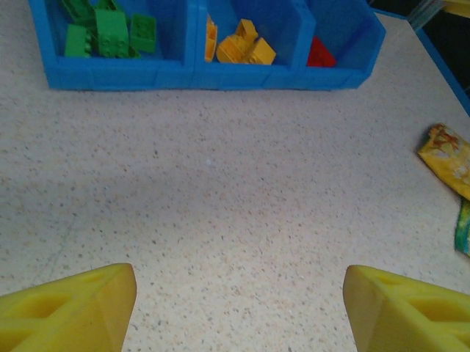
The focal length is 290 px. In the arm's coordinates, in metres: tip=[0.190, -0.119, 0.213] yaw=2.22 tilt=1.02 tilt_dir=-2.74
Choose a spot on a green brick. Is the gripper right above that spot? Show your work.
Green brick: pixel (142, 25)
Spot straight below the gripper: (156, 312)
Offset right in the image ≈ -0.072 m
Offset up in the image ≈ 0.347 m
Image right, in the arm's axes = (cos(yaw), sin(yaw)) = (cos(2.22), sin(2.22)) = (-0.605, 0.797)
Image up, in the arm's axes = (-sin(yaw), cos(yaw)) = (-0.797, -0.605)
Move = offset right * image right + offset up * image up = -0.072 * (-0.605, 0.797) + 0.347 * (-0.797, -0.605) = (-0.233, -0.267) m
Target = tip + move = (0.190, -0.119) + (-0.233, -0.267) = (-0.043, -0.386) m
Length of the move = sqrt((-0.233)^2 + (-0.267)^2) = 0.354 m
Lined up (within 0.02 m)? 0.354 >= 0.02, so no
